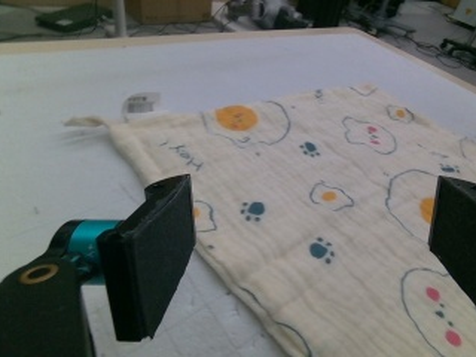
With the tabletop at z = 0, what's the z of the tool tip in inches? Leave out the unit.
2.8
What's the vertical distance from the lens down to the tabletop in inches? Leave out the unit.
5.7
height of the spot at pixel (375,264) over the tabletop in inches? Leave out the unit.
0.0
